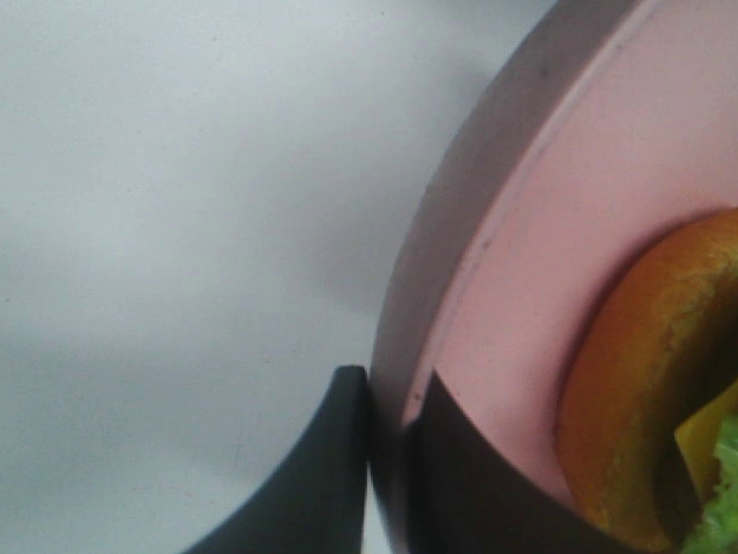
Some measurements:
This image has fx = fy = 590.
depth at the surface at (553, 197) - 0.12 metres
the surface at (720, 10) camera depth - 0.11 metres
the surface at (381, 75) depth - 0.21 metres
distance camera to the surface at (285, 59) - 0.19 metres
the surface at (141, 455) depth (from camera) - 0.22 metres
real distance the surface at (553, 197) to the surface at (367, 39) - 0.11 metres
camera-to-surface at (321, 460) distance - 0.08 metres
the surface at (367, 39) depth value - 0.21 metres
